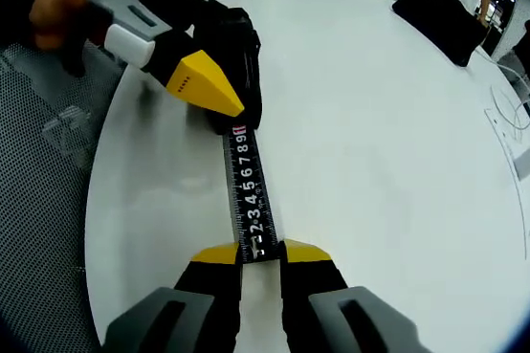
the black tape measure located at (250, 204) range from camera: 129 mm
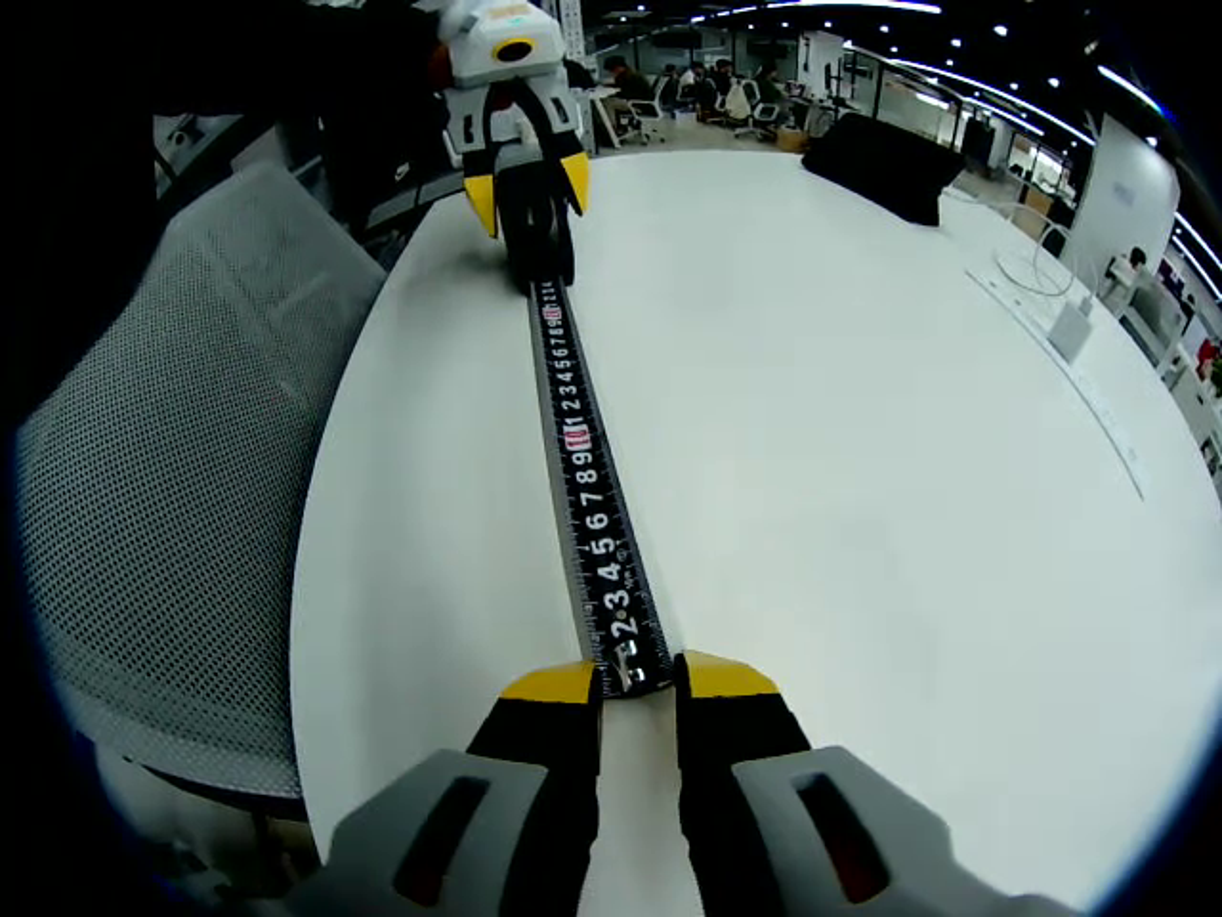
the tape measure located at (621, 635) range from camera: 126 mm
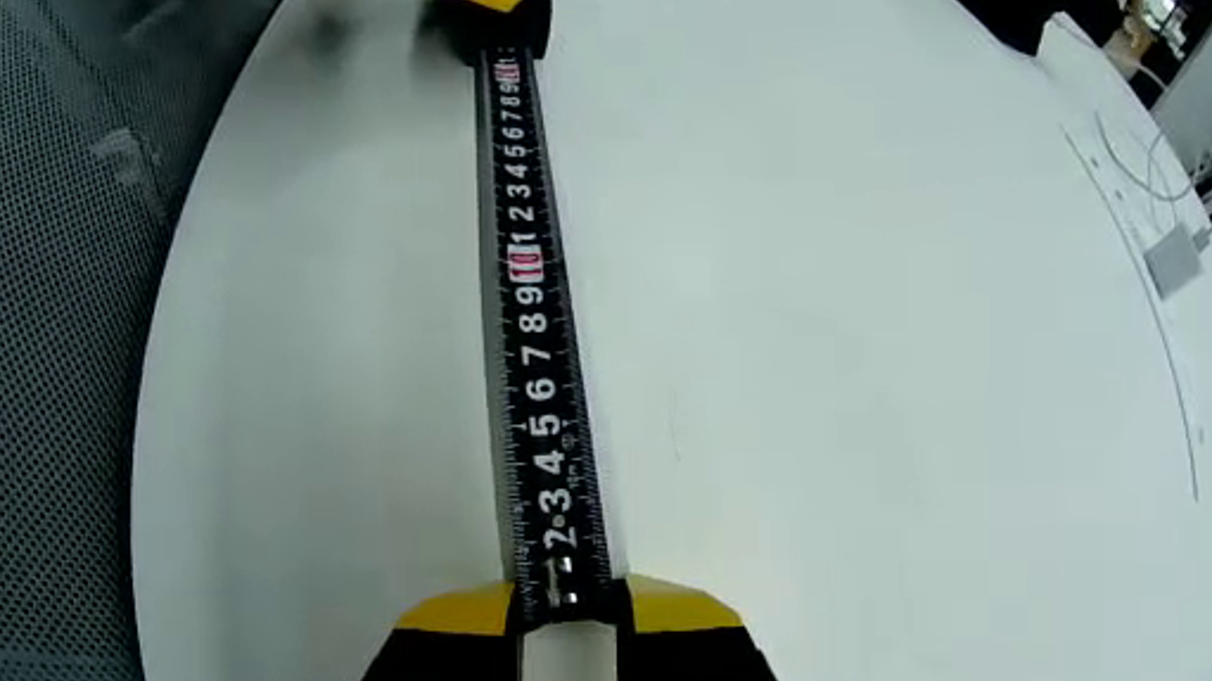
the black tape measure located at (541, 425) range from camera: 132 mm
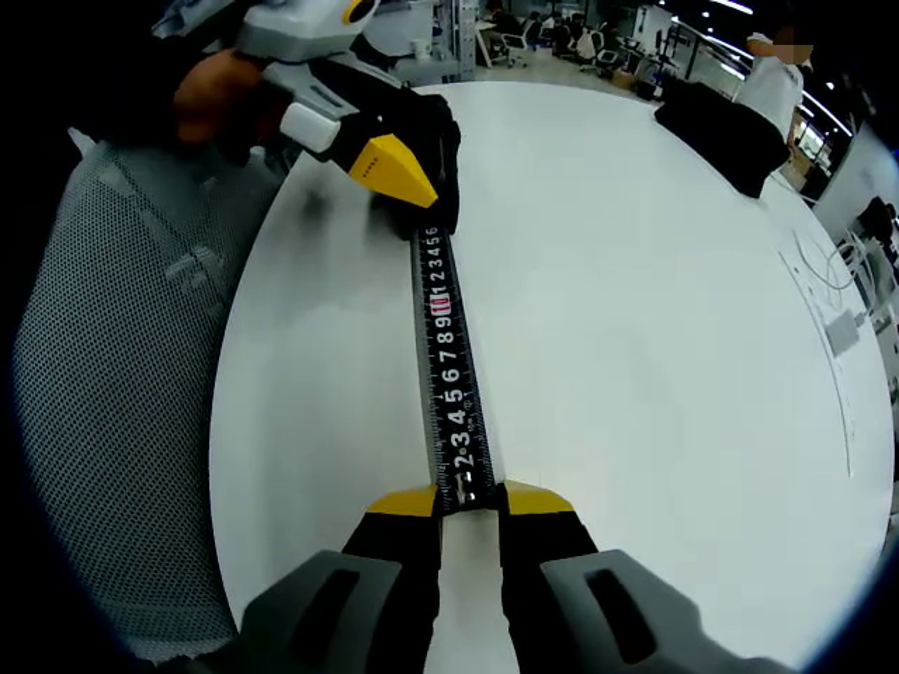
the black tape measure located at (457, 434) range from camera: 125 mm
